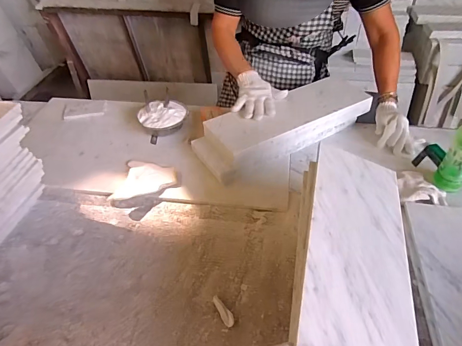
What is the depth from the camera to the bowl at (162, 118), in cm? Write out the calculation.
Edges: (136, 114), (187, 114)
True span across the view ≈ 14.9 cm
Span in pixels = 187 - 136 = 51 px
Focal length ≈ 350 px
Distance = focal length · true span / span in pixels = 350 · 14.9 / 51 = 102.3 cm
